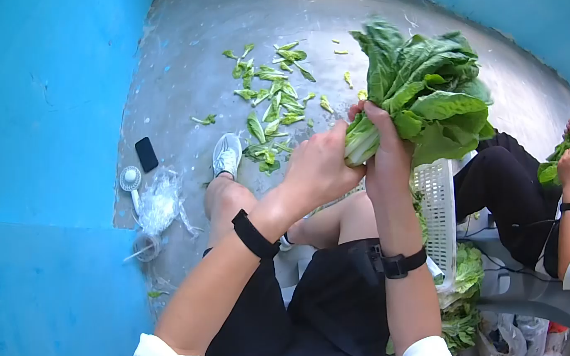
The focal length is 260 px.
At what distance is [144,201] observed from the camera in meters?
0.821

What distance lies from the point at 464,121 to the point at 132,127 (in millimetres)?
1152

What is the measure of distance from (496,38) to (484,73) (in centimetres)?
75.1

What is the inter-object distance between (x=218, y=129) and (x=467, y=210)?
3.668ft

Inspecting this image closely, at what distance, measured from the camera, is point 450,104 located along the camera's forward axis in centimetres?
22.2

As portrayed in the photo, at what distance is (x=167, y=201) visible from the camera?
0.886 metres

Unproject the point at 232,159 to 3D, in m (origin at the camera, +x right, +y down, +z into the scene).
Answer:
(-0.190, -0.069, 0.910)

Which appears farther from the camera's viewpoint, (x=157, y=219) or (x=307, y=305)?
(x=157, y=219)

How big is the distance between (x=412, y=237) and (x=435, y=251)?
67.1cm

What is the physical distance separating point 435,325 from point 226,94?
1.078 metres

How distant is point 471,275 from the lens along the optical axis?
2.196ft

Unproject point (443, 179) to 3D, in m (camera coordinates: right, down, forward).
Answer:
(0.563, -0.008, 0.790)

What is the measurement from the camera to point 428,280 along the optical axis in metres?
0.293

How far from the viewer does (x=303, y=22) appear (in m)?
1.167

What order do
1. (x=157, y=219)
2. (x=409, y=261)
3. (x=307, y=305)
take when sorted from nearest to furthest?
(x=409, y=261)
(x=307, y=305)
(x=157, y=219)

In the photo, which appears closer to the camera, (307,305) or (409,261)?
(409,261)

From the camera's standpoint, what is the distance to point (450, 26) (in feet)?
4.607

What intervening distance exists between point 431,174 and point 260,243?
0.829 m

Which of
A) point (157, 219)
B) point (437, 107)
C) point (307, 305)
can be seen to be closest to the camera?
point (437, 107)

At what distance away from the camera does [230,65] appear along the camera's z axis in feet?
3.558

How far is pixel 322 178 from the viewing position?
1.008 ft

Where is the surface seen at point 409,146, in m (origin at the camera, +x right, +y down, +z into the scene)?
(0.157, -0.042, 0.296)

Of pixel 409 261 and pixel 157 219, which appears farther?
pixel 157 219
